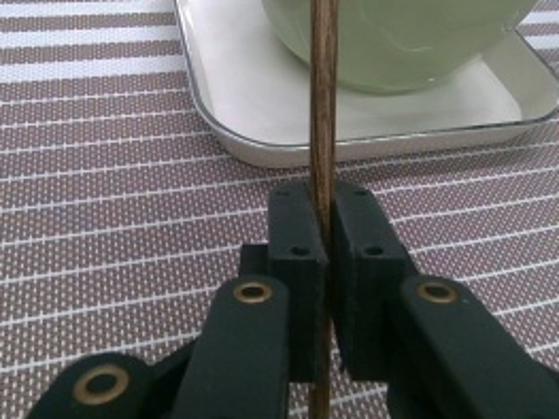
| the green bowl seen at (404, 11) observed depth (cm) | 14.2 |
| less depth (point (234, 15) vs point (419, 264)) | point (419, 264) |
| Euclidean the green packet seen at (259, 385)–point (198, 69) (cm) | No green packet visible |
